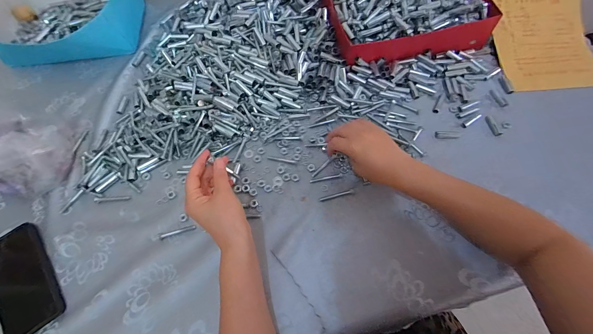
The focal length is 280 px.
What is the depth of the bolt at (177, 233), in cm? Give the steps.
Edges: (158, 238), (196, 226)
True span ≈ 6.3 cm
Apparent span = sqrt((196 - 158)^2 + (238 - 226)^2) = 40 px
Depth = focal length * true span / apparent span = 280 * 6.3 / 40 = 44.1 cm
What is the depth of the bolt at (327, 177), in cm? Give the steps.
Edges: (309, 181), (342, 175)
True span ≈ 5.7 cm
Apparent span = sqrt((342 - 309)^2 + (181 - 175)^2) = 34 px
Depth = focal length * true span / apparent span = 280 * 5.7 / 34 = 46.9 cm
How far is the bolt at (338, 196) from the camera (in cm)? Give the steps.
Edges: (318, 200), (354, 191)
True span ≈ 6.0 cm
Apparent span = sqrt((354 - 318)^2 + (200 - 191)^2) = 37 px
Depth = focal length * true span / apparent span = 280 * 6.0 / 37 = 45.4 cm
